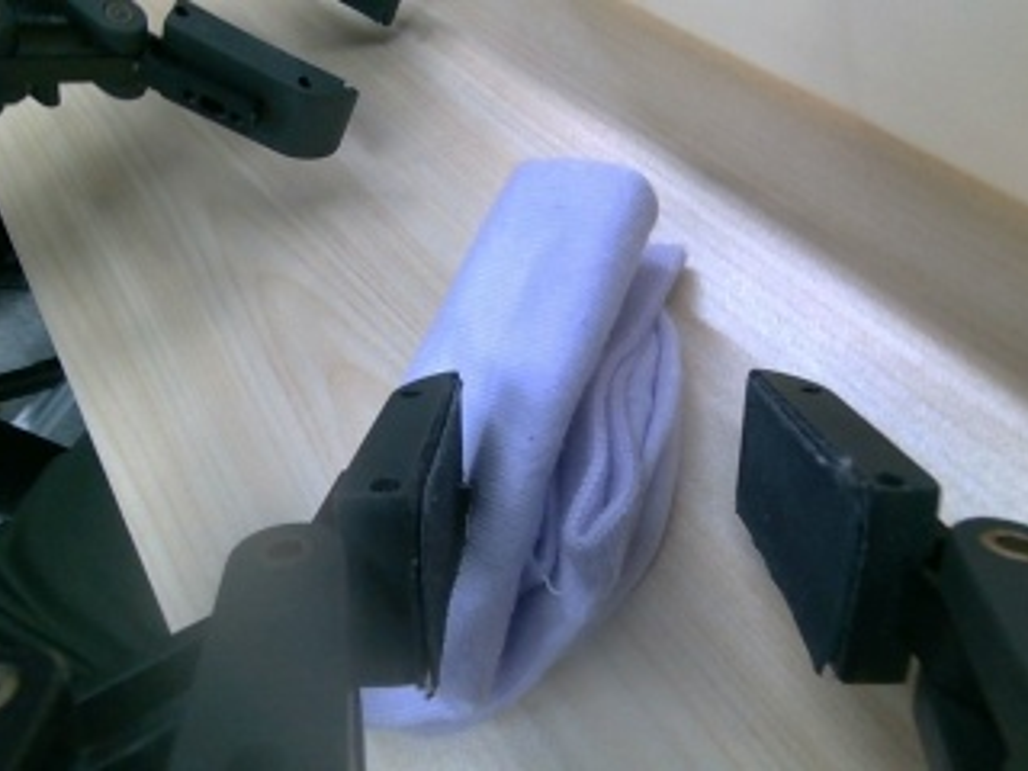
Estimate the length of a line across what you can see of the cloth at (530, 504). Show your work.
Physical size ≈ 9.1 cm
Edge pixels: (502, 704), (579, 163)
Apparent size = √((579 − 502)² + (704 − 163)²) = 546 px
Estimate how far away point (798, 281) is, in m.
0.128
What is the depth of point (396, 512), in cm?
6.7
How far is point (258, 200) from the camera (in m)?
0.203
